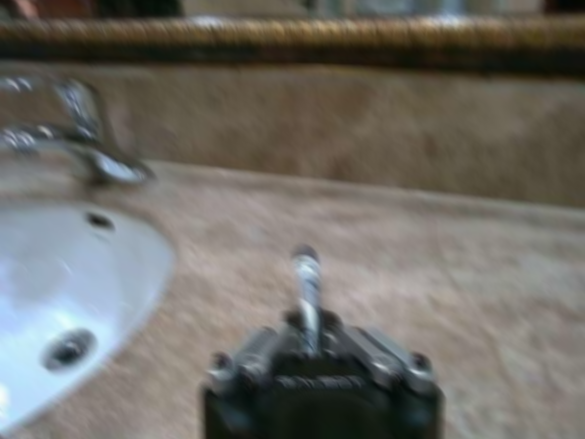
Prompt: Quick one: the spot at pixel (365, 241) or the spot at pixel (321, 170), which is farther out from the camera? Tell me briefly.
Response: The spot at pixel (321, 170), I'd say.

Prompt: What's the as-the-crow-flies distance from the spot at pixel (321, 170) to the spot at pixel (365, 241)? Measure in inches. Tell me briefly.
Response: Roughly 5.8 inches in a straight line.

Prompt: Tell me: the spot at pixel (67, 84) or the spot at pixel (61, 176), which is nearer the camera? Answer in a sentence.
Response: The closer one is the spot at pixel (67, 84).

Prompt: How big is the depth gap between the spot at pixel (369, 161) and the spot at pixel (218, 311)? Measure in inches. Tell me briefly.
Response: 7.2 inches behind.

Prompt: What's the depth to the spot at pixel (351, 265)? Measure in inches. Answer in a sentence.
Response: The spot at pixel (351, 265) sits about 12.3 inches away.

